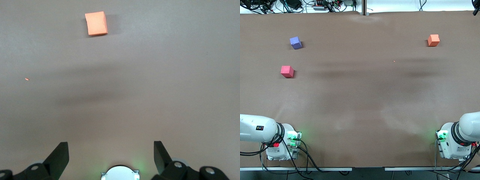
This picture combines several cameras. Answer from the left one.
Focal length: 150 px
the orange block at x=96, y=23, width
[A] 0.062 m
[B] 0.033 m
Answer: [A] 0.062 m
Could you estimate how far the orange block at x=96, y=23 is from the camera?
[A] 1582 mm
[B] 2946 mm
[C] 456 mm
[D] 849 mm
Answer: [C] 456 mm
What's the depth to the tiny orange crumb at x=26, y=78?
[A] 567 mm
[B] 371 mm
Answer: [A] 567 mm
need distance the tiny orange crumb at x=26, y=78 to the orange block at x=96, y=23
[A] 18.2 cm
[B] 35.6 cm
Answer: [B] 35.6 cm
